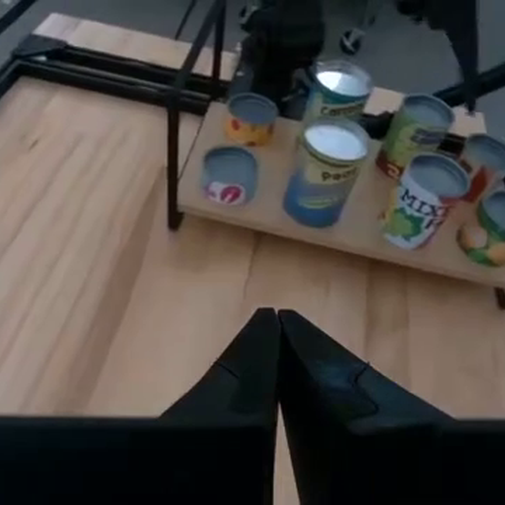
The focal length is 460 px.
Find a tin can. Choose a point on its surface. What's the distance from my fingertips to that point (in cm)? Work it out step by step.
Where the fingertips would meet: pixel (284, 336), depth ≈ 11.0 cm
Tin can: pixel (341, 86), depth ≈ 49.6 cm
Forward = object depth − fingertip depth = 49.6 − 11.0 = 38.6 cm
Right of the fingertips ≈ 9.8 cm
Down from the fingertips ≈ -20.6 cm
Total distance = √(forward² + right² + down²) = √(38.6² + 9.8² + (-20.6)²) = 44.8 cm
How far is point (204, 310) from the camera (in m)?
0.472
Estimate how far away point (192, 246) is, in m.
0.519
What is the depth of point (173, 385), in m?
0.421
